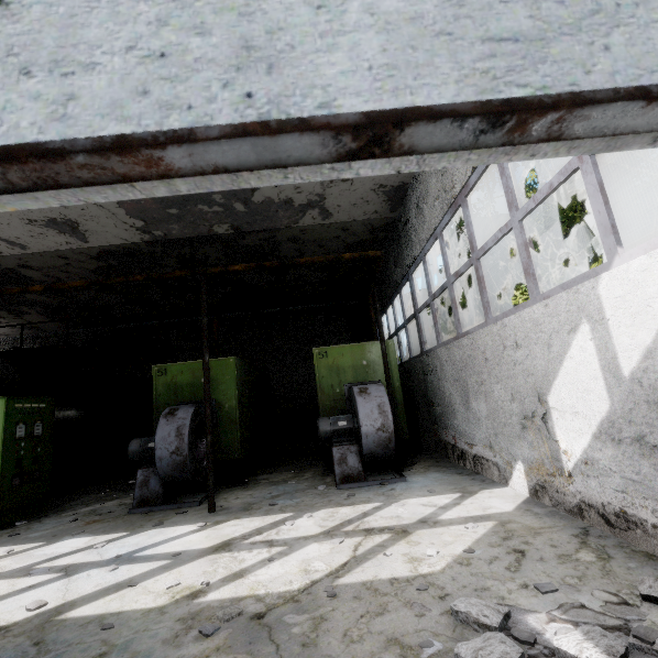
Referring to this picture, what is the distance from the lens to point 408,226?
31.8 ft

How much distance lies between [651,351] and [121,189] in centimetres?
401

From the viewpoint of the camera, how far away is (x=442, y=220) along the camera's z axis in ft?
24.2

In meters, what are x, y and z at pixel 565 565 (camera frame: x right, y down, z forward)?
(2.15, 2.15, 3.28)

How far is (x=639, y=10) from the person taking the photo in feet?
2.33

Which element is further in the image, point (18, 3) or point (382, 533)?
point (382, 533)

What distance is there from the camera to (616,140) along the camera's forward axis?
0.83 meters

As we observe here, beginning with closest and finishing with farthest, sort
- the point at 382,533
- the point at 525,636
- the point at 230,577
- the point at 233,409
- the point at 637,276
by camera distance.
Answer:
the point at 525,636, the point at 637,276, the point at 230,577, the point at 382,533, the point at 233,409

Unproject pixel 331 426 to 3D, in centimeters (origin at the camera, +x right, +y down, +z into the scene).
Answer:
(5, 205, 746)

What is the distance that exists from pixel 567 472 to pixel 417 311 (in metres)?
5.98

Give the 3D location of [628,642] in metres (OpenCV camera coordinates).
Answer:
(1.84, 1.92, 2.22)

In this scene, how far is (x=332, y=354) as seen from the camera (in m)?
8.71

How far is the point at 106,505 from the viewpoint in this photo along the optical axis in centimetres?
758

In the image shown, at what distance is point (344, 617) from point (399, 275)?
9.52 metres

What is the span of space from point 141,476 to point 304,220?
300 inches

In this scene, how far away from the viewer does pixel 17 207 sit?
80 centimetres

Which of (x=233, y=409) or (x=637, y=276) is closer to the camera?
(x=637, y=276)

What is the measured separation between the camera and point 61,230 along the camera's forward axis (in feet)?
30.5

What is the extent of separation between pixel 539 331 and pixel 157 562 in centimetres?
555

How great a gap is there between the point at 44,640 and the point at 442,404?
7.62 metres

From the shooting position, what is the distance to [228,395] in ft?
27.8

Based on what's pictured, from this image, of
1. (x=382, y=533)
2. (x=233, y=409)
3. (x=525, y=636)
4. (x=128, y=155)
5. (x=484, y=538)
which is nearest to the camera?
(x=128, y=155)

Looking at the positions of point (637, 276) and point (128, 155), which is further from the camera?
point (637, 276)
